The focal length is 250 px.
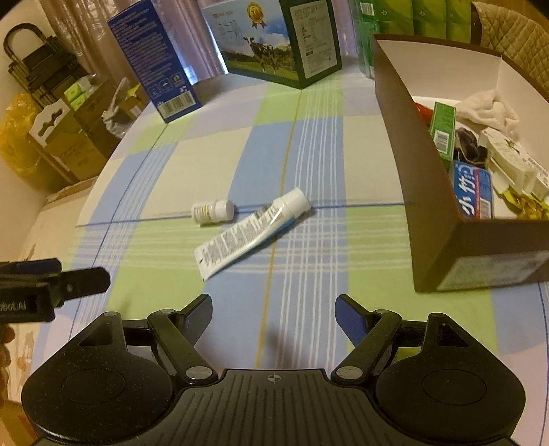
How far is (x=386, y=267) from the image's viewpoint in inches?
8.96

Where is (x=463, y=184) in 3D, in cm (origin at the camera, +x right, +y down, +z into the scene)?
(19.7, -5.6, 21.0)

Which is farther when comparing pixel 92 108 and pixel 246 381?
pixel 92 108

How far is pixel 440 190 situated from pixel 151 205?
37.1 cm

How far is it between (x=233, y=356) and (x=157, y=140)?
1.464ft

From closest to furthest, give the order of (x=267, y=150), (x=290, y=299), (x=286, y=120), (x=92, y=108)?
(x=290, y=299) < (x=267, y=150) < (x=286, y=120) < (x=92, y=108)

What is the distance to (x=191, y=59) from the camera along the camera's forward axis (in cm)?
123.3

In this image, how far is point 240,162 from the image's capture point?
1.168ft

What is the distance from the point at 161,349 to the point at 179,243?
0.252m

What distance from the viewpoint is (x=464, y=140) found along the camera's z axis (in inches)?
8.80

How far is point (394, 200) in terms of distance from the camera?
0.865 ft

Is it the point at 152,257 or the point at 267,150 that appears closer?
the point at 152,257

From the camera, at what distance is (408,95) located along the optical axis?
0.560ft

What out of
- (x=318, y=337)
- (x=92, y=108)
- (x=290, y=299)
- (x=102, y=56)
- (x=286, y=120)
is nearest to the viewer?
(x=318, y=337)

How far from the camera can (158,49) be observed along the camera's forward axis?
35.3cm

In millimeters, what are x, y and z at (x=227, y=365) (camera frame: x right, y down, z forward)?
(-43, 118, 215)

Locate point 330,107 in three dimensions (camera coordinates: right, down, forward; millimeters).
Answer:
(94, -215, 379)

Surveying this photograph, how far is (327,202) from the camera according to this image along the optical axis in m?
0.284

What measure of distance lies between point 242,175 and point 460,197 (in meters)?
0.270

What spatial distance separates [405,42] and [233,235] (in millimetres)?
382

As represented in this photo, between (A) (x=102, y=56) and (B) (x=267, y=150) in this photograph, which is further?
(A) (x=102, y=56)

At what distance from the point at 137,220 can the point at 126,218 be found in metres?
0.031

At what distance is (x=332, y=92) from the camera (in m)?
0.403
